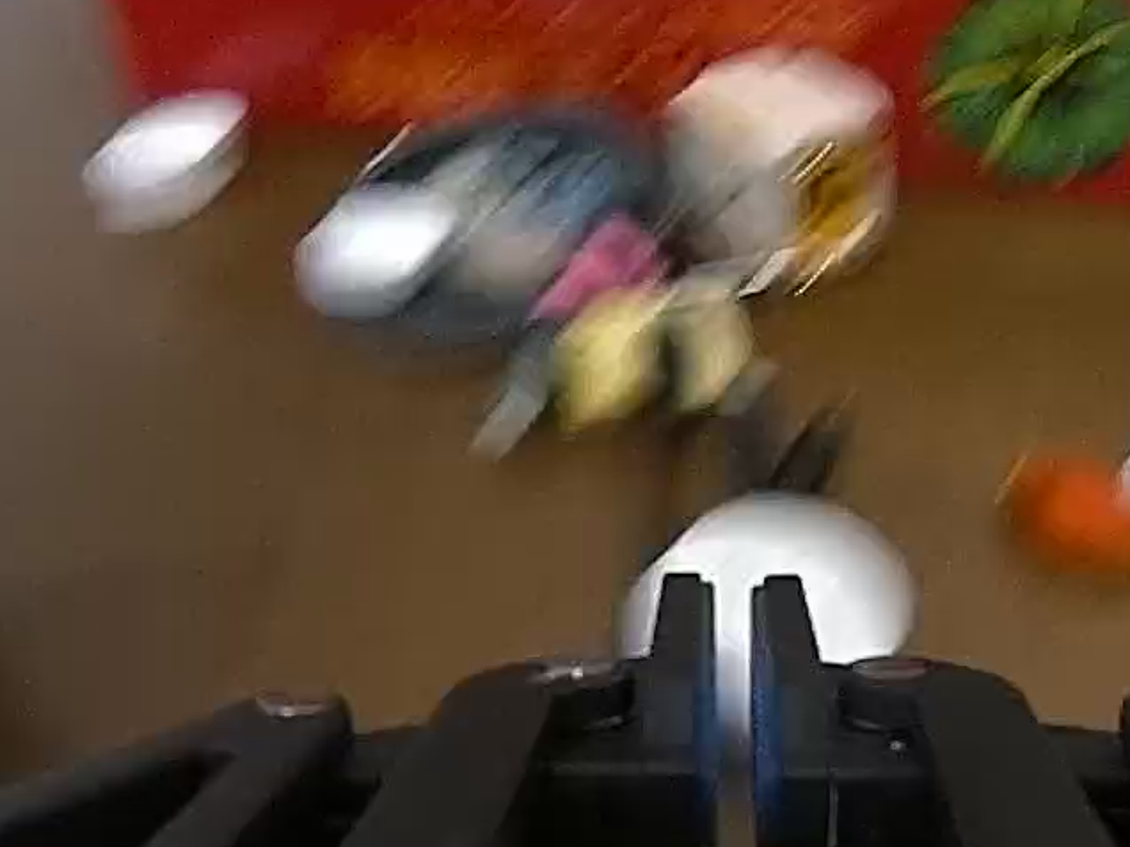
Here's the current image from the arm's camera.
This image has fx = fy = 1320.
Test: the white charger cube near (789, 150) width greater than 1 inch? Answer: Yep
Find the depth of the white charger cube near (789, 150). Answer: I'd say 29 centimeters.
